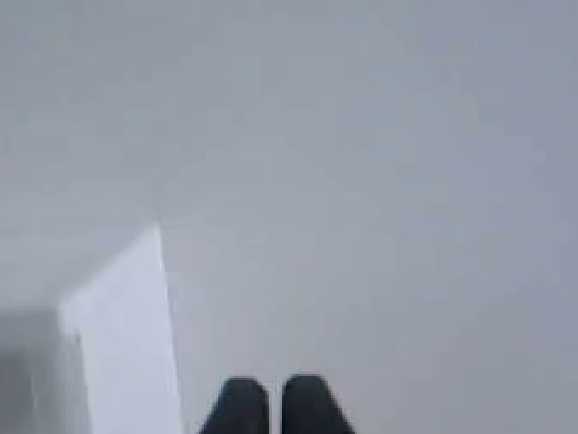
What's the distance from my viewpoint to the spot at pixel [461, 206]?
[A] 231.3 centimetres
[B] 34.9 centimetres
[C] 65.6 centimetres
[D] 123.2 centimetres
C
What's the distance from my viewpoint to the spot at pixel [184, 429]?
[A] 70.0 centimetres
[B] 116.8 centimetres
A
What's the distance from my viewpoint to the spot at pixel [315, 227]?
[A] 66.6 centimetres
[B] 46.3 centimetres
A
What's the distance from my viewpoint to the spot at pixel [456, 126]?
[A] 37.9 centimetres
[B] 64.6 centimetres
B
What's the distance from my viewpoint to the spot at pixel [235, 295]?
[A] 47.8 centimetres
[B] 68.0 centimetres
B
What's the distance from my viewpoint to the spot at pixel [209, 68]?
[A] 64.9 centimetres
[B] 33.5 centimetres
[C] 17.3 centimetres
A
